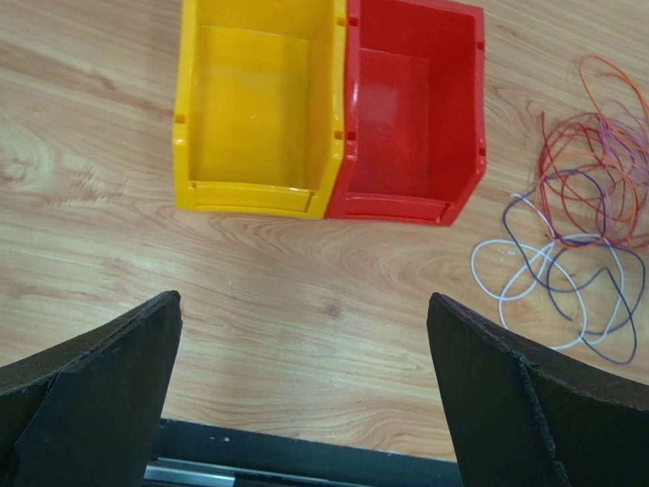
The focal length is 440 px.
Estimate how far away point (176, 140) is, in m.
0.297
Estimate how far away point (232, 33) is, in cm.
38.7
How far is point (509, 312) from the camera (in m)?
0.441
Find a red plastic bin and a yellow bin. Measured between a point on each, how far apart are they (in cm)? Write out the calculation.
Red plastic bin: pixel (412, 168), depth ≈ 42.2 cm
Yellow bin: pixel (259, 132), depth ≈ 38.9 cm
Offset across the image ≈ 14.6 cm
Depth offset = 42.2 − 38.9 = 3.3 cm
Total distance = √(offset across the image² + depth offset²) = √(14.6² + 3.3²) = 15.0 cm
